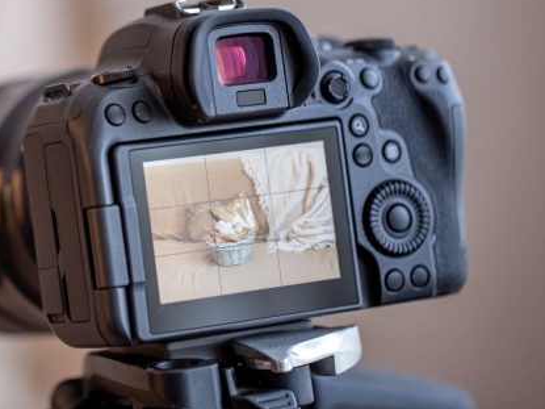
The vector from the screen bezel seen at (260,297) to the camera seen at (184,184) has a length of 4.1 centimetres.
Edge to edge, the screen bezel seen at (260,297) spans 6.1 centimetres.
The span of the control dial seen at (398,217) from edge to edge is 2.2 centimetres.
